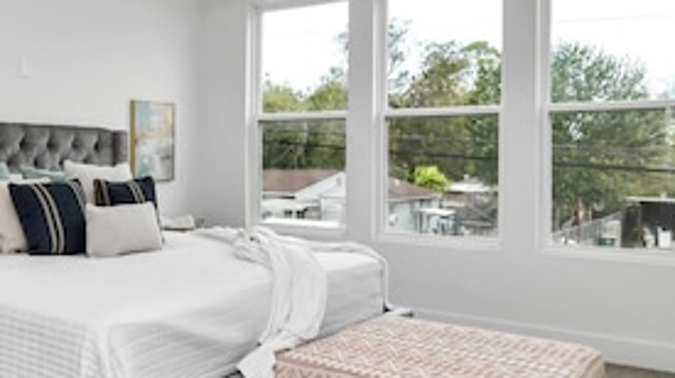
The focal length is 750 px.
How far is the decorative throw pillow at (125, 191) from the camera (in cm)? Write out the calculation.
Edges: (93, 191), (156, 191)
Physical size ≈ 31.5 cm
Size in the image = 156 − 93 = 63 px
Depth = focal length × physical size ÷ size in the image = 750 × 31.5 ÷ 63 = 375.0 cm
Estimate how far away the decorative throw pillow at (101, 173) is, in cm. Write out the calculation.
Edges: (63, 174), (132, 176)
Physical size ≈ 37.6 cm
Size in the image = √((132 − 63)² + (176 − 174)²) = 69 px
Depth = focal length × physical size ÷ size in the image = 750 × 37.6 ÷ 69 = 408.7 cm
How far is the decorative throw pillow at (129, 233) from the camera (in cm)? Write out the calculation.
Edges: (85, 229), (162, 229)
Physical size ≈ 34.4 cm
Size in the image = 162 − 85 = 77 px
Depth = focal length × physical size ÷ size in the image = 750 × 34.4 ÷ 77 = 335.1 cm
